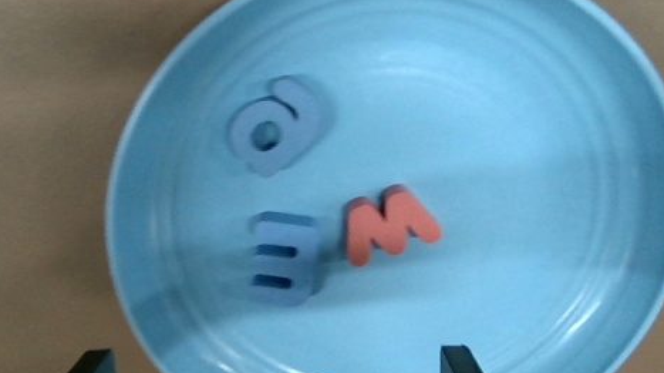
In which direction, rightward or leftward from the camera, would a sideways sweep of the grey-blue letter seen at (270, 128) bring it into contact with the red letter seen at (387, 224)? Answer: Rightward.
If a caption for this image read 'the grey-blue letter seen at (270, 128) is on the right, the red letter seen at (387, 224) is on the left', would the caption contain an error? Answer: Yes.
